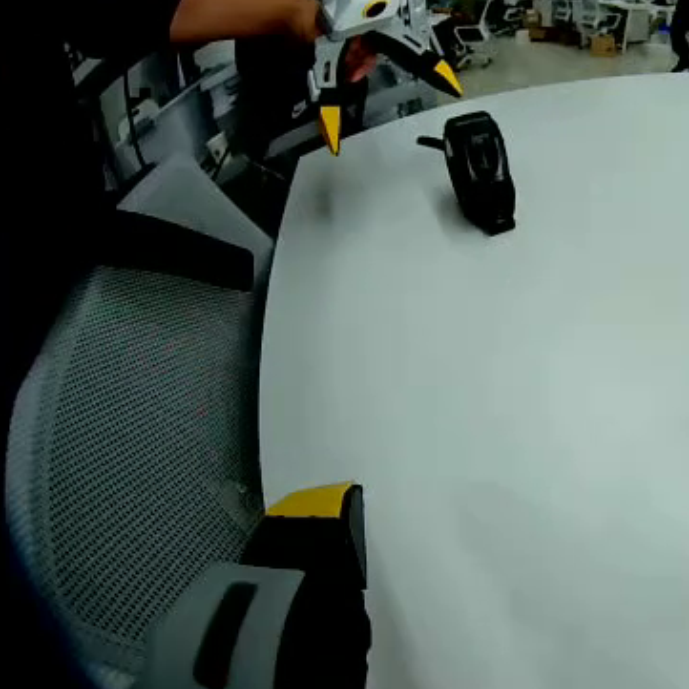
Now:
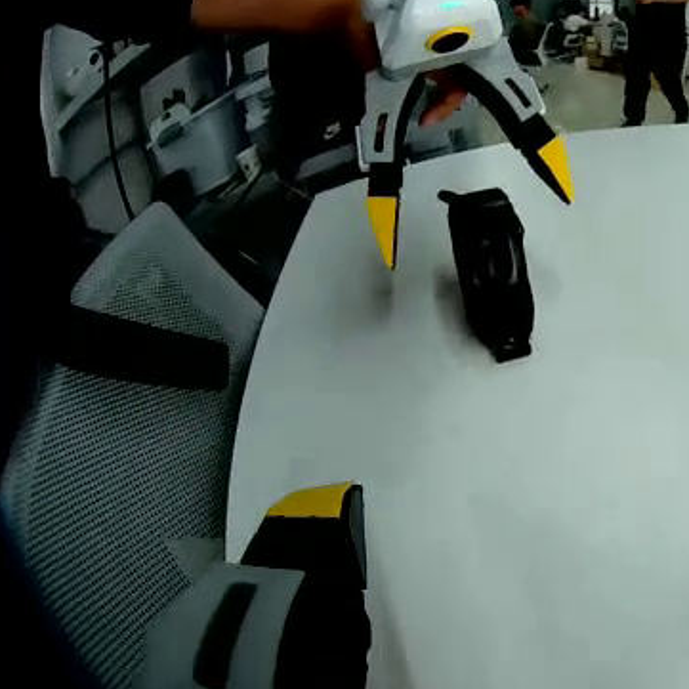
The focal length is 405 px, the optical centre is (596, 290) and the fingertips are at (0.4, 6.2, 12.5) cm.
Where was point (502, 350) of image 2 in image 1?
[493, 225]
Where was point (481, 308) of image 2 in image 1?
[475, 197]
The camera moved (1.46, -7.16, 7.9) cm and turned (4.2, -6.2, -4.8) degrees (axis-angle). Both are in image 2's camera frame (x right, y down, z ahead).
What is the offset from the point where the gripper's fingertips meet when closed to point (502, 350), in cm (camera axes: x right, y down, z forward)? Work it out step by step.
In image 1: (493, 225)
Lens distortion: small
Corrected for the turn = (493, 225) rotated by (-4.2, 6.2, 4.8) degrees = (544, 250)
Disparity in y = 250 - 350 = -100 px
Pixels from centre = 250 - 290 = -40 px
Depth = (focal length · move down - pixels from centre · move ahead) / disparity = (405 · (-7.16) - (-40) · 7.9) / (-100) = (-2899.8 - (-316)) / (-100) = -2583.8 / (-100) = 25.8 cm
Right of the camera = (x - centre x) · depth / focal length = (502 - 596) · 25.8 / 405 = -6.0 cm
Down from the camera = (y - centre y) · depth / focal length = (350 - 290) · 25.8 / 405 = 3.8 cm
From the fingertips = (right, down, depth) - fingertips = (-6.0, 3.8, 25.8) - (0.4, 6.2, 12.5) = (-6.4, -2.4, 13.3) cm
Between the fingers? no
